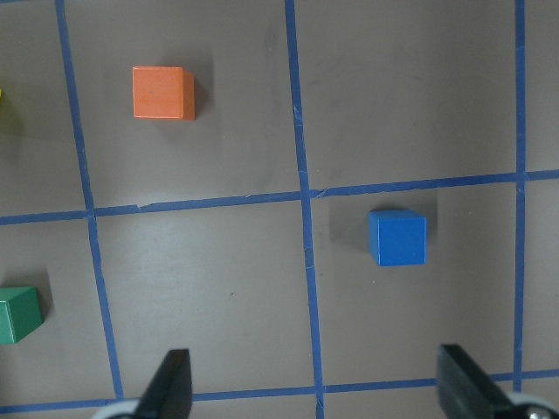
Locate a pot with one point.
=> Not in the image
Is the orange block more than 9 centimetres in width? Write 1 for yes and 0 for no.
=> 0
